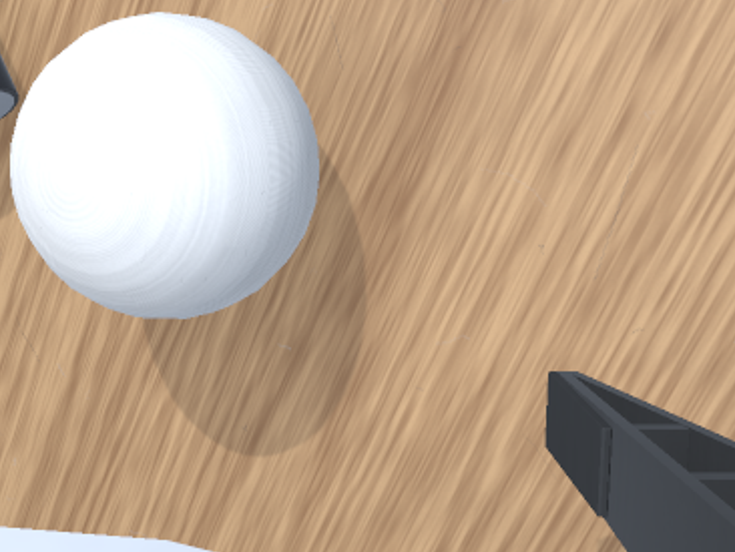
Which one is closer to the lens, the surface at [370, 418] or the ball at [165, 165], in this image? Looks like the ball at [165, 165].
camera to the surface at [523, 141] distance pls That's 20.1 centimetres.
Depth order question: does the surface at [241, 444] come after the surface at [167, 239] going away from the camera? Yes.
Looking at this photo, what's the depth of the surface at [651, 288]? It's about 19.7 centimetres away.
